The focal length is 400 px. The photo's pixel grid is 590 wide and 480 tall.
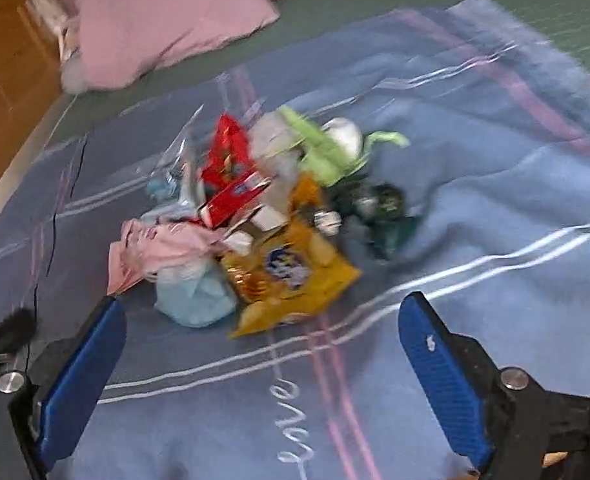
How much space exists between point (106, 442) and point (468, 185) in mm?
398

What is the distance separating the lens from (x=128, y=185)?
526mm

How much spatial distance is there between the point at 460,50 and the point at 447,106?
0.513 feet

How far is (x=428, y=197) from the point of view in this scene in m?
0.356

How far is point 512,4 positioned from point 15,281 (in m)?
0.964

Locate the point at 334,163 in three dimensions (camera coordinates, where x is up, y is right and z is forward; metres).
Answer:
(0.074, 0.039, 0.382)

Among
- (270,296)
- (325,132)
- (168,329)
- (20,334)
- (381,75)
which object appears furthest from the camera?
(381,75)

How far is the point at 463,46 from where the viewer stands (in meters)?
0.506

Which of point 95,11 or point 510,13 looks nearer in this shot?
point 510,13

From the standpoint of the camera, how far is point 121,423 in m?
0.294

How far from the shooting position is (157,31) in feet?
2.595

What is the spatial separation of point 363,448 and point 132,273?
267 millimetres

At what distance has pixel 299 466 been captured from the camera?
0.787 ft

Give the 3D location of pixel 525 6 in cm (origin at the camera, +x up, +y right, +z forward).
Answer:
(41.0, 43.9, 55.0)

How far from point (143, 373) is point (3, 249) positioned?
0.419 m

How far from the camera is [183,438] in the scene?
0.275 meters

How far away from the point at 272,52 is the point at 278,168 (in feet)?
1.278

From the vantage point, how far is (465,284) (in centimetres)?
28.8

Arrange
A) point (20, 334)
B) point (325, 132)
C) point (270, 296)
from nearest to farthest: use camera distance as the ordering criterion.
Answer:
1. point (20, 334)
2. point (270, 296)
3. point (325, 132)

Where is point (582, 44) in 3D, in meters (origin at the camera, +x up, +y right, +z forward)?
(0.278, 0.451, 0.435)

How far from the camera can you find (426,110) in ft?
1.409

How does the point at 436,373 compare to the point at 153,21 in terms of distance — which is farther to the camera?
the point at 153,21
